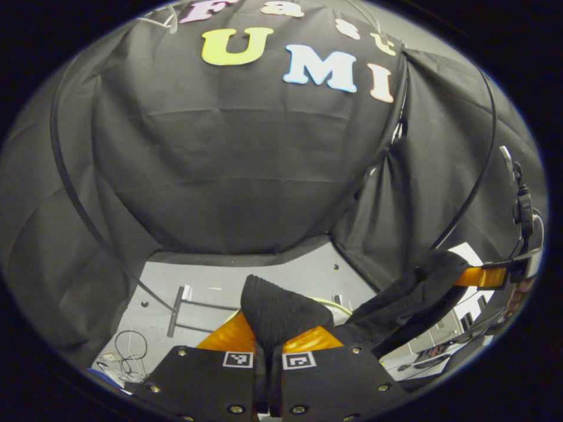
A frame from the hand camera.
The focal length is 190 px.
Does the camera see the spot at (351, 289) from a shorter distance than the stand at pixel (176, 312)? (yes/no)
No.
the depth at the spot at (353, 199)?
118.4 cm.
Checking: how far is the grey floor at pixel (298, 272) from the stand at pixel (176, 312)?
70.8 cm.
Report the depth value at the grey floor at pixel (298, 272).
102.1 cm.
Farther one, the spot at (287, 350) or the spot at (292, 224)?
The spot at (292, 224).
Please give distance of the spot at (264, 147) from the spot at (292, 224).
48.2 cm.
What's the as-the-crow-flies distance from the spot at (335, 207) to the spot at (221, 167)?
67.9 cm.
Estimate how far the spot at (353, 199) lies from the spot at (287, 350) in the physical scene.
122.5 cm.
